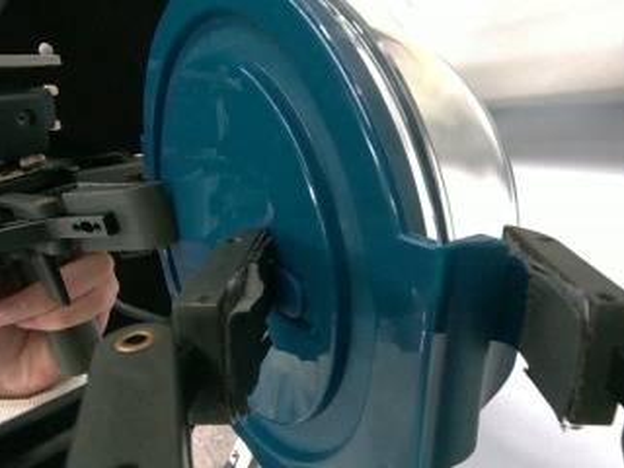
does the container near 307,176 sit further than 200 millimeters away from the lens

No.

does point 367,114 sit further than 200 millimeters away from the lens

No.

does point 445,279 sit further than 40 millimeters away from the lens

Yes.

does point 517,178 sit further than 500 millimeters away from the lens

No.

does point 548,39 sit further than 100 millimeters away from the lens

Yes.

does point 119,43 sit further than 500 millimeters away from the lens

Yes.

